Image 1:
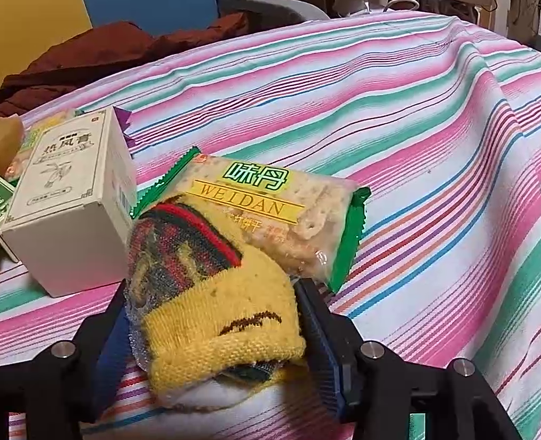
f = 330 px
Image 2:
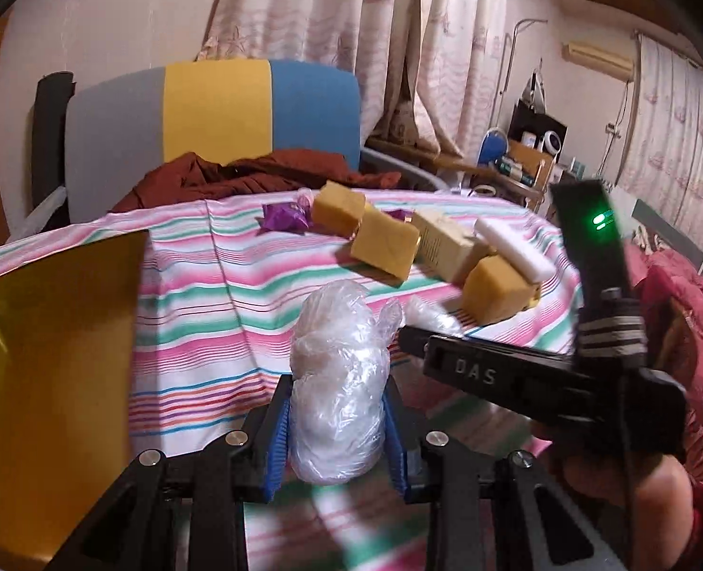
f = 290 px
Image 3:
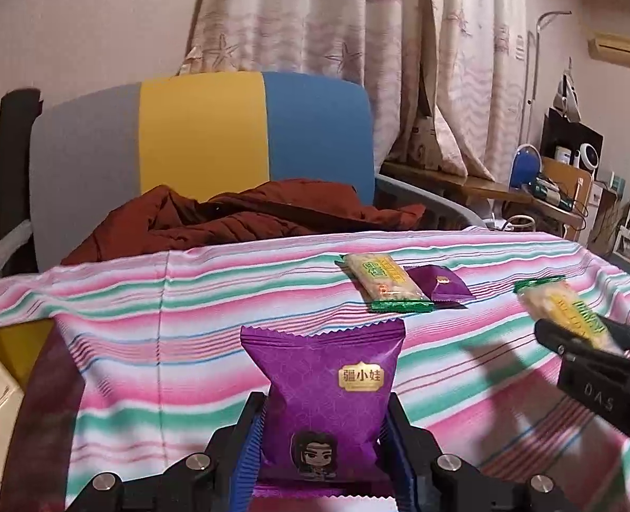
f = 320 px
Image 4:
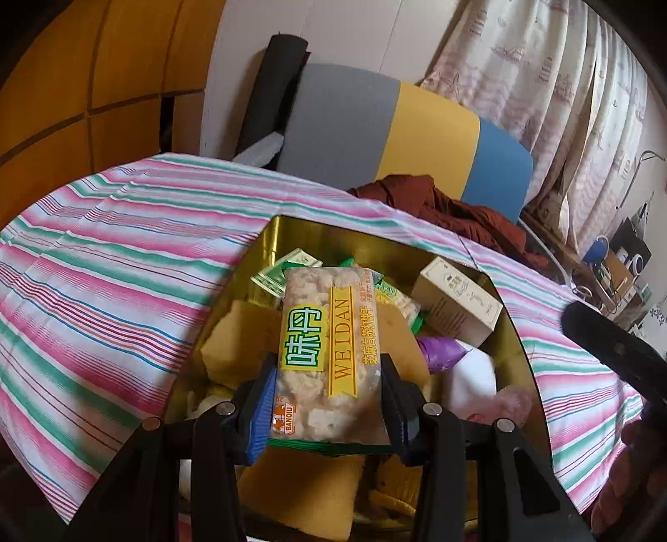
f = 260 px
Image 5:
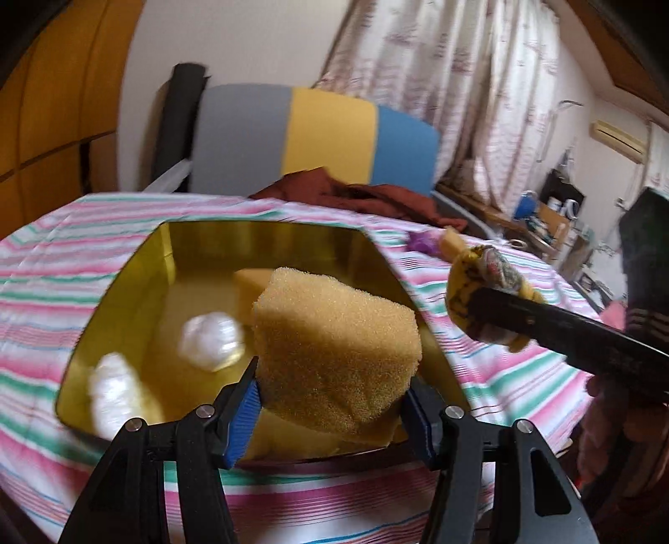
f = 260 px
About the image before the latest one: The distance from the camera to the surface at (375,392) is 10 cm.
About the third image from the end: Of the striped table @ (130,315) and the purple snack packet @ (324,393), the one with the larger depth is the striped table.
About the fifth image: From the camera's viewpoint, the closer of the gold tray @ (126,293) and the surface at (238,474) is the surface at (238,474).
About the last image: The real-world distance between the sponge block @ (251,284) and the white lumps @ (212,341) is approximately 6 cm.
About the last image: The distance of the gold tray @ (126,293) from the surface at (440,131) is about 150 cm.
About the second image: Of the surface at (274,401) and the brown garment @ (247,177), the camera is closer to the surface at (274,401).
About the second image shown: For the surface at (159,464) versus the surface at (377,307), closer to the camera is the surface at (159,464).
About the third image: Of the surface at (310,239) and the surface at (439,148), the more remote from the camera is the surface at (439,148).
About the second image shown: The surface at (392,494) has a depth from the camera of 12 cm.
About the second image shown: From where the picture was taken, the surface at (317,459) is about 8 cm away.
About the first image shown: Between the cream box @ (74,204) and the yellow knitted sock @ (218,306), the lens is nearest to the yellow knitted sock.
